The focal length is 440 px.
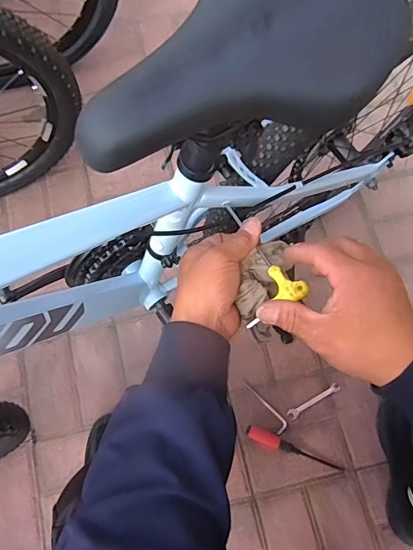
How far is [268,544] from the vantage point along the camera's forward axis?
77.2cm

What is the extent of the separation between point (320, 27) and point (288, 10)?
2.4 cm

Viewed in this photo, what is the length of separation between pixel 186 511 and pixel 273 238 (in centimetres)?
51.2

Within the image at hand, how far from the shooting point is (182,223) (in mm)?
479

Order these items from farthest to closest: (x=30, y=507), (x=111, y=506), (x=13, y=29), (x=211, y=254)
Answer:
(x=30, y=507) > (x=13, y=29) > (x=211, y=254) > (x=111, y=506)

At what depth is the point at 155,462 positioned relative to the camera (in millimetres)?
315

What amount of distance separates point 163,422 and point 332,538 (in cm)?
62.5

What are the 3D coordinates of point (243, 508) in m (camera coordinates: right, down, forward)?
(0.070, 0.444, 0.798)

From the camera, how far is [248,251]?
17.05 inches

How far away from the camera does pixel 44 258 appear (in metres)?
0.420

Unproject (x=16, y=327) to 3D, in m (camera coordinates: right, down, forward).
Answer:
(-0.185, 0.053, 0.432)

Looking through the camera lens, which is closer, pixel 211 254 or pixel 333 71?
pixel 333 71

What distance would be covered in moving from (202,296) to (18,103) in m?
0.979

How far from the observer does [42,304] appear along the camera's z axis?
45.7 cm

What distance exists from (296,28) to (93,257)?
1.300 ft

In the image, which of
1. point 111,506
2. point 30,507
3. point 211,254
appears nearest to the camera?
point 111,506

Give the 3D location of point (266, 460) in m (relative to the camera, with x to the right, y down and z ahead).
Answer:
(0.116, 0.363, 0.824)

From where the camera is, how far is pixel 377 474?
0.812 metres

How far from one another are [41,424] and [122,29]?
94.8 centimetres

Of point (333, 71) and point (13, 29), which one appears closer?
point (333, 71)

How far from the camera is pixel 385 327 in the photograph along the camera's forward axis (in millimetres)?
326

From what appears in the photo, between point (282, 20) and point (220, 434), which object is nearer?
point (282, 20)

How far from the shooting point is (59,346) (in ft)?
3.018
